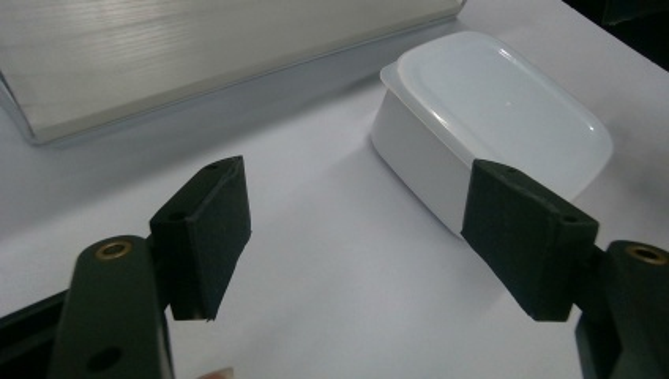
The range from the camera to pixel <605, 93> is 38 centimeters.
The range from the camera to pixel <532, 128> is 20 centimeters.
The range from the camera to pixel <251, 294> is 17 centimeters.
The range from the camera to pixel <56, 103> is 19 centimeters.
